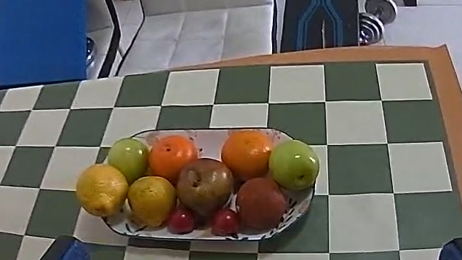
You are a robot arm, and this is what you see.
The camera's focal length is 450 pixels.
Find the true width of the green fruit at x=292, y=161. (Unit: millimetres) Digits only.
55
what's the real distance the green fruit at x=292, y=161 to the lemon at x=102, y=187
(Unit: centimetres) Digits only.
21.5
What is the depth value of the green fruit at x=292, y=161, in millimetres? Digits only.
489
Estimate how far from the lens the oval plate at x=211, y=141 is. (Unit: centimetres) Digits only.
58.3
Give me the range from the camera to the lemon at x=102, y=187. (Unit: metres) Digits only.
0.478
